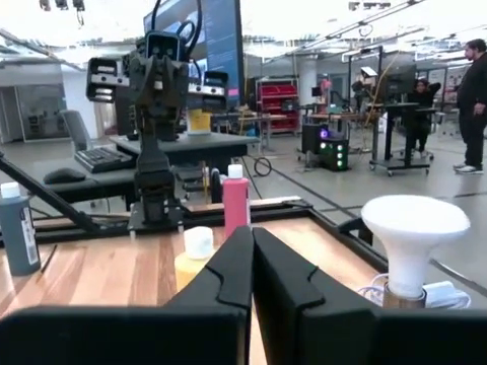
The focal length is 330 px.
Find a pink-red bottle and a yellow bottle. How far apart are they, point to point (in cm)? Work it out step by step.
Pink-red bottle: at (234, 184), depth ≈ 61.6 cm
Yellow bottle: at (192, 260), depth ≈ 31.0 cm
Difference in the image plane ≈ 9.0 cm
Depth difference = 61.6 - 31.0 = 30.6 cm
Straight-line distance = √(difference in the image plane² + depth difference²) = √(9.0² + 30.6²) = 31.9 cm
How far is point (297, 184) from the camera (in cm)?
440.6
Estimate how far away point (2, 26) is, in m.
4.519
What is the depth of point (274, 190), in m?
4.178
